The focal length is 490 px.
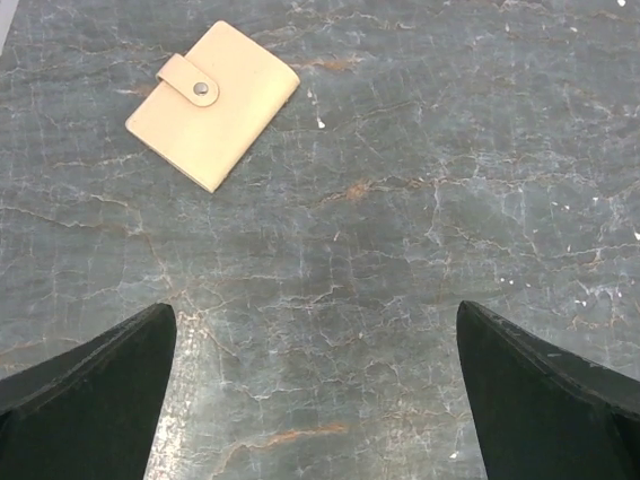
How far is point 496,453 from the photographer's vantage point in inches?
4.54

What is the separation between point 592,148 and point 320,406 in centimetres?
29.4

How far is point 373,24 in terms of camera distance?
1.264 ft

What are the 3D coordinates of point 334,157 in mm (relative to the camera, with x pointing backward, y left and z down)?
(-363, -11, -61)

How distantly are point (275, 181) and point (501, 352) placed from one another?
0.864 ft

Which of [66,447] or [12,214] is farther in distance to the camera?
[12,214]

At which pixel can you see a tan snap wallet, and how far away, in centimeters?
(212, 89), 33.7 centimeters

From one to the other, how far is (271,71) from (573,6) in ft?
0.880

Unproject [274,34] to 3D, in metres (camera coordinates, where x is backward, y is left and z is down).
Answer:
(-0.373, 0.034, -0.156)

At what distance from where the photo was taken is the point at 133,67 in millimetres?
355

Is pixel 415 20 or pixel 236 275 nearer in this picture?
pixel 236 275

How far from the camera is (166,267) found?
1.096 feet

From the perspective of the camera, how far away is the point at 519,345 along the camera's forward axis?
104 mm

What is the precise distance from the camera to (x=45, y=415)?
0.078m

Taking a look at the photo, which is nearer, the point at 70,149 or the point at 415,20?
the point at 70,149

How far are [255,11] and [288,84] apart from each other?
2.86 inches

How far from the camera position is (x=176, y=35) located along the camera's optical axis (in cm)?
36.3

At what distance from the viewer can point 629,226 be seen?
0.385 metres
